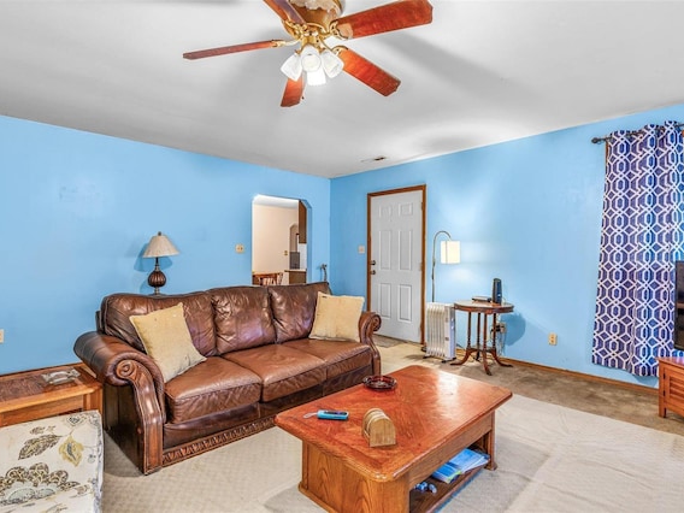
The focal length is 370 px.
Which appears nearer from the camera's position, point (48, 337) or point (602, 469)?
point (602, 469)

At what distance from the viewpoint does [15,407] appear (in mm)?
1800

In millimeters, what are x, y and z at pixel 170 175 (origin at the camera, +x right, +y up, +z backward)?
(-2039, 967, -4420)

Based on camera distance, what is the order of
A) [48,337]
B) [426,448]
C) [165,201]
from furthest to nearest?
1. [165,201]
2. [48,337]
3. [426,448]

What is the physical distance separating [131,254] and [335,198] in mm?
3119

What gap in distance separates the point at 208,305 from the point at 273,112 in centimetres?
175

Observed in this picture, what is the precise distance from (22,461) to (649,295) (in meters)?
4.12

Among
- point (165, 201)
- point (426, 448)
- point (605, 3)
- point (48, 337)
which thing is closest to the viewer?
point (426, 448)

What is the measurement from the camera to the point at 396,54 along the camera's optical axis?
7.56 feet

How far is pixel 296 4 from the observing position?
165 centimetres

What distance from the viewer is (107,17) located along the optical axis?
1.97 metres

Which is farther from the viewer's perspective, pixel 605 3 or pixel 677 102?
pixel 677 102

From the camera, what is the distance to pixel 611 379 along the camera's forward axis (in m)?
3.37

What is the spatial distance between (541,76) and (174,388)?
10.3 feet

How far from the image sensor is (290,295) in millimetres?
3458

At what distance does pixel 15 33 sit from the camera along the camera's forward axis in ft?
6.93

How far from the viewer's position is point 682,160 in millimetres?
3009

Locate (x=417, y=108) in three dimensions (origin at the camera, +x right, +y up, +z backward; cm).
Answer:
(65, 127, -317)

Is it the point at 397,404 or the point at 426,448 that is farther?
the point at 397,404

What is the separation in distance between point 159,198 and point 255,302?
209 cm

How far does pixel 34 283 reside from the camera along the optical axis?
3589 millimetres

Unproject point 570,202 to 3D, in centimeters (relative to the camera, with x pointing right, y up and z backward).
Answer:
(225, 53, -362)

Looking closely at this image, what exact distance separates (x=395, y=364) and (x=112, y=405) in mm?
2640
